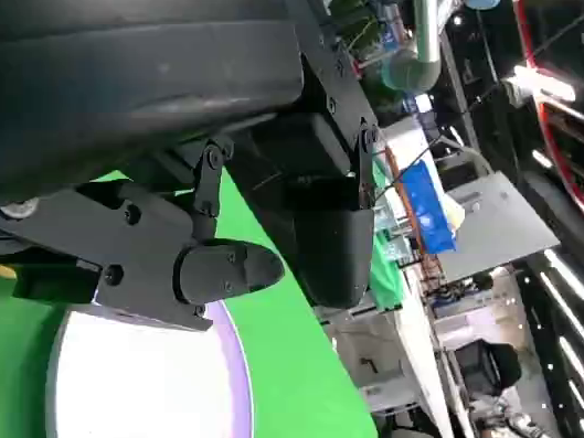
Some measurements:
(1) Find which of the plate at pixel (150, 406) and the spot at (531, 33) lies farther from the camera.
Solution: When the plate at pixel (150, 406) and the spot at (531, 33) are compared by camera distance, the farther is the spot at (531, 33).
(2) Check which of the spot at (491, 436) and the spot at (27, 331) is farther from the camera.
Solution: Looking at the spot at (491, 436) and the spot at (27, 331), the one further back is the spot at (491, 436).
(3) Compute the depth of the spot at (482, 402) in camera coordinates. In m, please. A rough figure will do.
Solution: The camera sees the spot at (482, 402) at a depth of 2.5m.
